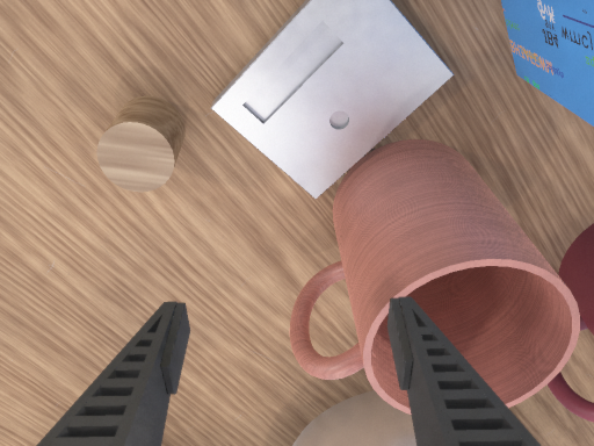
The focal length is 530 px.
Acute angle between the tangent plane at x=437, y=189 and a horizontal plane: 90 deg
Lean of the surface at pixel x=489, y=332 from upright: 0 deg
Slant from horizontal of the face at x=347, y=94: 0 deg
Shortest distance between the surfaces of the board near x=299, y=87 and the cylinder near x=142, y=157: 18 millimetres
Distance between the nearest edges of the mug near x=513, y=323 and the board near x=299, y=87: 4 millimetres
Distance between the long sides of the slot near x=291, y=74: 14 millimetres
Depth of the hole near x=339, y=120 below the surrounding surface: 4 millimetres
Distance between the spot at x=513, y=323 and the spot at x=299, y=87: 149 millimetres
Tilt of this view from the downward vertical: 31 deg
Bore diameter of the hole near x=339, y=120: 10 millimetres
